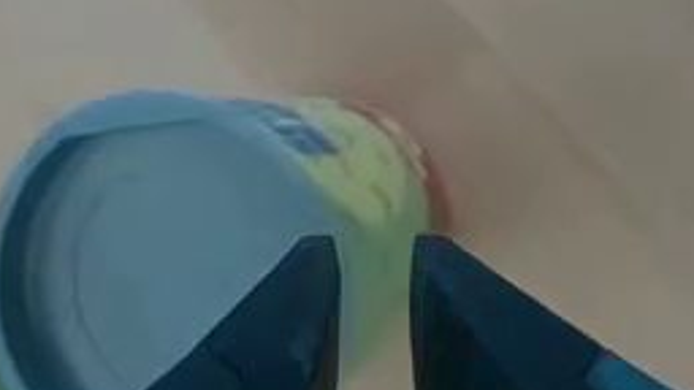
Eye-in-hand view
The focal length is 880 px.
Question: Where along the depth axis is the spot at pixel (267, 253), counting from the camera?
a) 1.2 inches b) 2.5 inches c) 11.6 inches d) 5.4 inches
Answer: d

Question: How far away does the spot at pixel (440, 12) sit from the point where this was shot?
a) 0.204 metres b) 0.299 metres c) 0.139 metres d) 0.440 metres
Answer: a

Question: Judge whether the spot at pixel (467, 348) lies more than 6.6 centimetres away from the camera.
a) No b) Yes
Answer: b

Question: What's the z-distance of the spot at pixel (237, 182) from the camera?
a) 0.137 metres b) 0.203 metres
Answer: a

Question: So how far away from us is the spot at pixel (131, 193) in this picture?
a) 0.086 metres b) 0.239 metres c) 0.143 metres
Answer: c

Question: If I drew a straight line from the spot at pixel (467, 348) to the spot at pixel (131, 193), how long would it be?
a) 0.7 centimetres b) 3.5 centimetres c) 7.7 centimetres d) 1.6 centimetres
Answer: c

